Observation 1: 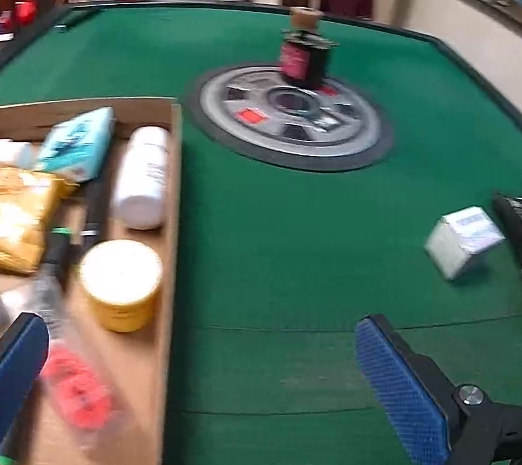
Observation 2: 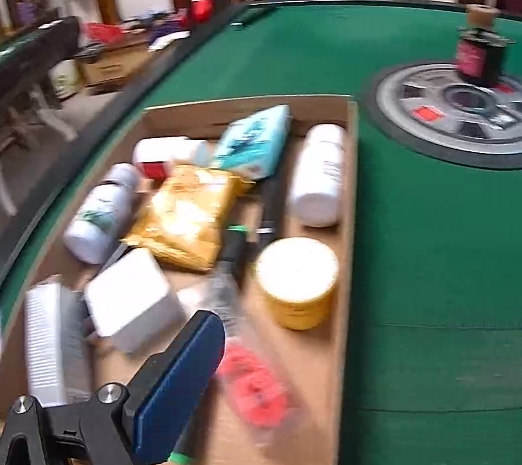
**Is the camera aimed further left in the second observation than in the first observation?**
yes

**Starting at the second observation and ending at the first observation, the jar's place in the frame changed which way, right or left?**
left

